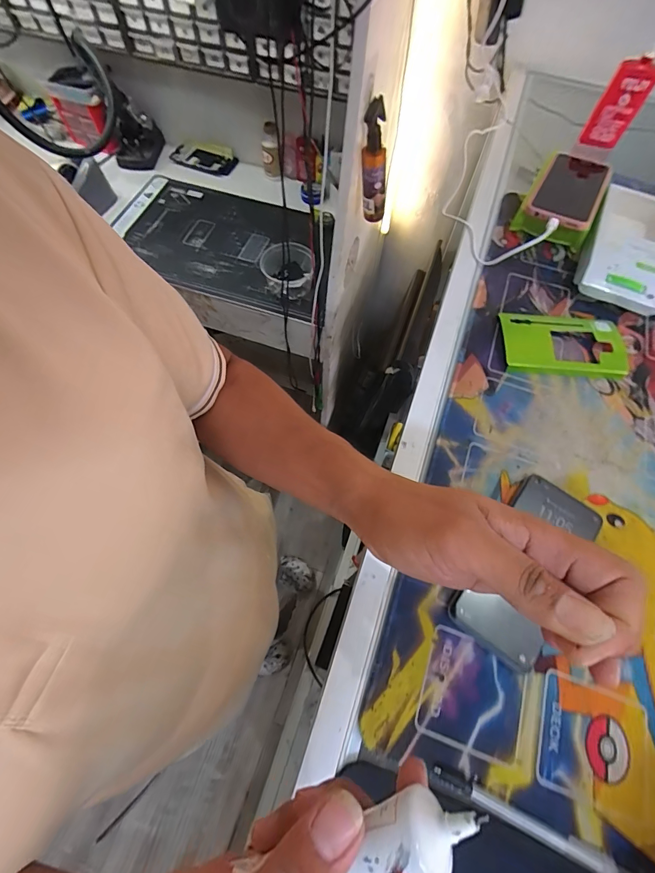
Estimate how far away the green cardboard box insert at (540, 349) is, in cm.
42.6
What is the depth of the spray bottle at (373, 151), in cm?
58.8
